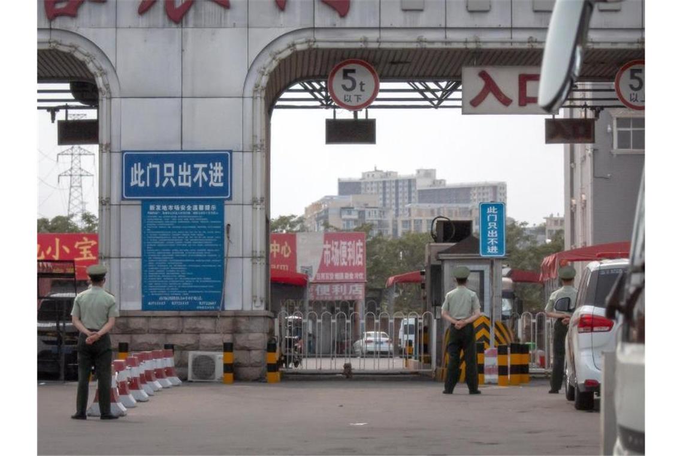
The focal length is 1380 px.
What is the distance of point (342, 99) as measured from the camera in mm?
24406

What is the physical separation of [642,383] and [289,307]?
42.0 m

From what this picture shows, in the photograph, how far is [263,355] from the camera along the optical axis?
22672 mm

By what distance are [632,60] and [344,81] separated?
5.07m

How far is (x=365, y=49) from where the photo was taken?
2308 centimetres

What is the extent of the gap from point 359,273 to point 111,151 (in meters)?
41.3

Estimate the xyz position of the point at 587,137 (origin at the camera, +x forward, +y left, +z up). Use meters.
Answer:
(26.02, -4.64, 1.70)

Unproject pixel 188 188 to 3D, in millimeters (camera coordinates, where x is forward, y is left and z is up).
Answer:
(22547, 2502, 641)

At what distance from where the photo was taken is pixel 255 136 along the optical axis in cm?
2289

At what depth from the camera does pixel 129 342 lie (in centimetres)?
2248

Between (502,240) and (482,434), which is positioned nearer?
(482,434)

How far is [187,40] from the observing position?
22859 mm

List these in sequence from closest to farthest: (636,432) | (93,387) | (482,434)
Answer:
(636,432), (482,434), (93,387)

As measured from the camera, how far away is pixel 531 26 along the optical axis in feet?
74.9

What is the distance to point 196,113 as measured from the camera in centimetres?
2278

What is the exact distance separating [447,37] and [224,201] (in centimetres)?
459

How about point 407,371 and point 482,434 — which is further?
point 407,371

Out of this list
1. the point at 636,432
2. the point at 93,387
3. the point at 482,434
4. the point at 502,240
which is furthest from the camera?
the point at 502,240

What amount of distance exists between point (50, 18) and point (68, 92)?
481 cm

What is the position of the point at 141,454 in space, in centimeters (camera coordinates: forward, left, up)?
(1026, 149, -168)

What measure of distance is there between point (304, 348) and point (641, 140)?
2622cm

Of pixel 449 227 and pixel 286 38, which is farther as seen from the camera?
pixel 449 227

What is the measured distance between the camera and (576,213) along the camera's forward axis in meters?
55.0
